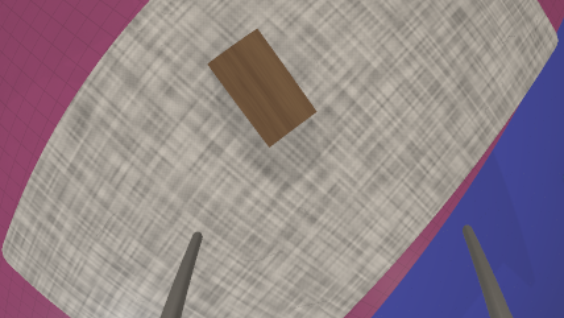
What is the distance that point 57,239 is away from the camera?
0.198m

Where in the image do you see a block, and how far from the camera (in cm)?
(262, 87), 18.2 cm

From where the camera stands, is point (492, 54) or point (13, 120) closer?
point (13, 120)

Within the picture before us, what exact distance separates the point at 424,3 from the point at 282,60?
0.115 meters

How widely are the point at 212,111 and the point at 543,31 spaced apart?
30.1 centimetres

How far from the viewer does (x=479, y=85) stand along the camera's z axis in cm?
21.8

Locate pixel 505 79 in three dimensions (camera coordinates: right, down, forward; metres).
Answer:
(0.184, -0.070, 0.220)

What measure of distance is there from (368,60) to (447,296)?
109.5 centimetres

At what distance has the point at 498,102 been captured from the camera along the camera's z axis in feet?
0.730

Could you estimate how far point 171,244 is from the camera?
0.687 ft

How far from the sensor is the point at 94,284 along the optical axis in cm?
20.6

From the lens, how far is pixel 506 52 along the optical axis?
0.216 metres

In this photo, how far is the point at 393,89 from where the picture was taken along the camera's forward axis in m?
0.211

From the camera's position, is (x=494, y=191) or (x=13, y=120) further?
(x=494, y=191)

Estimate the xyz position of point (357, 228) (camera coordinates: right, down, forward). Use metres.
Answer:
(0.054, 0.050, 0.224)

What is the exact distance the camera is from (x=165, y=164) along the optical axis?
20.1cm

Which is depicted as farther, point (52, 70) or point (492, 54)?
point (492, 54)

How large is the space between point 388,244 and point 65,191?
9.47 inches
